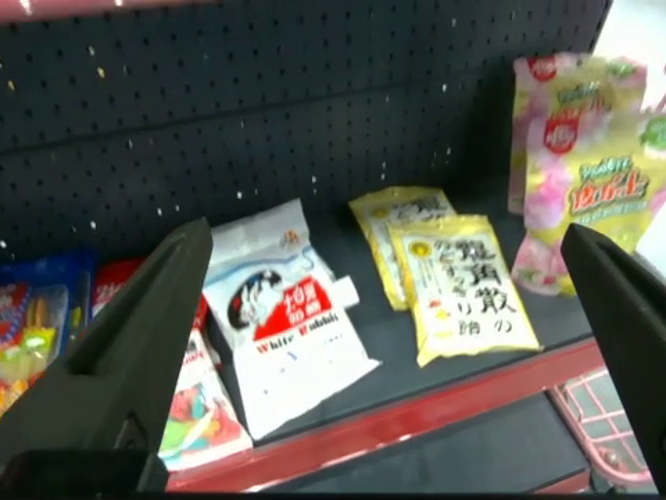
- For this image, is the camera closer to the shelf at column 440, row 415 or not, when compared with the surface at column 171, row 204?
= yes
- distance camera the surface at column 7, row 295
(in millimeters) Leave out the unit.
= 501
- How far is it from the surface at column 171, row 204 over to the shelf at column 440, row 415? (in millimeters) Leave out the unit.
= 386
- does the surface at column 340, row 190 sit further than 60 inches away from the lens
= no
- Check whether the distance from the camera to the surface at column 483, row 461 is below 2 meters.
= yes
